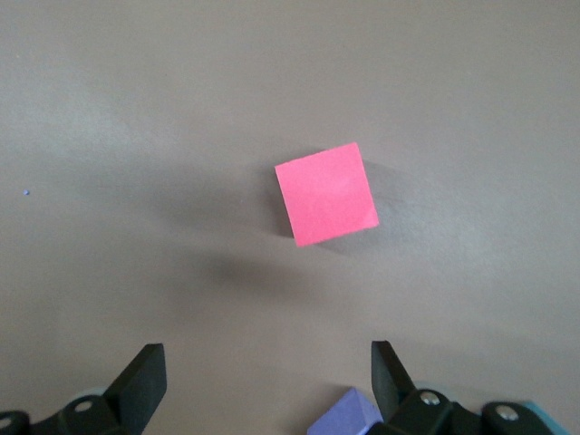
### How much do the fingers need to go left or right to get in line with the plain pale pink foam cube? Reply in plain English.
The lateral move that lines the hand up with the plain pale pink foam cube is 3.4 centimetres right.

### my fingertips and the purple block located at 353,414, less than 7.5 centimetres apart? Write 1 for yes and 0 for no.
0

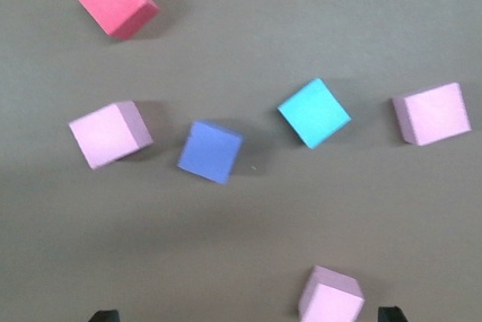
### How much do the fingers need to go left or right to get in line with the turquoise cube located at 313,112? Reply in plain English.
The lateral move that lines the hand up with the turquoise cube located at 313,112 is 5.3 centimetres right.

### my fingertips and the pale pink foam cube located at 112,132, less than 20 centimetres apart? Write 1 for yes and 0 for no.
0

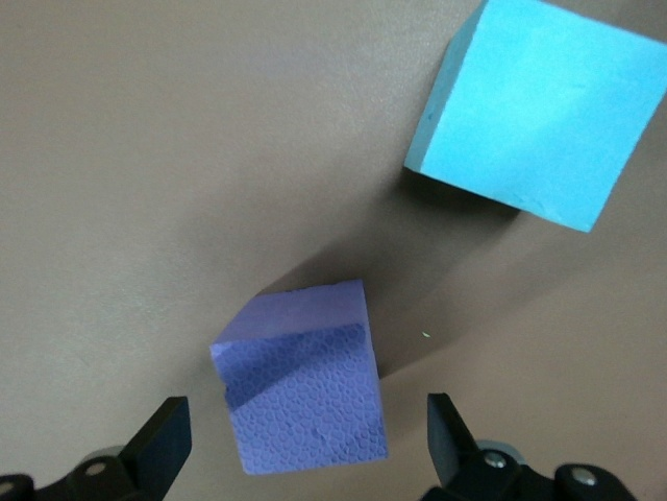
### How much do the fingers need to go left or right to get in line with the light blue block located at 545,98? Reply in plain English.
The lateral move that lines the hand up with the light blue block located at 545,98 is 7.5 centimetres right.

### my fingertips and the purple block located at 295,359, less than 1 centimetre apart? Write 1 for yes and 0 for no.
0

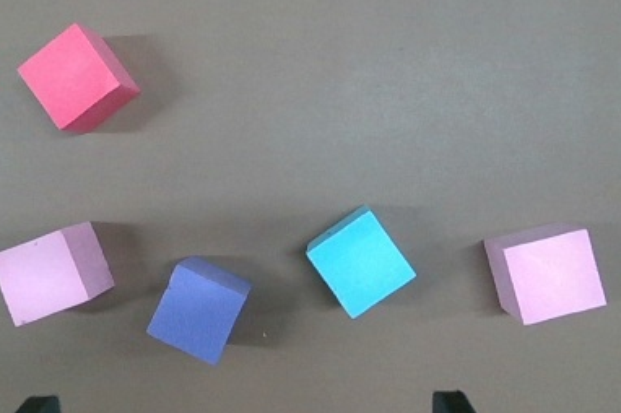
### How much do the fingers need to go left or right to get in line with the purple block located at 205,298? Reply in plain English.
The lateral move that lines the hand up with the purple block located at 205,298 is 5.0 centimetres left.

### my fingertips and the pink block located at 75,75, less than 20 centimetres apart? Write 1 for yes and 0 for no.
0

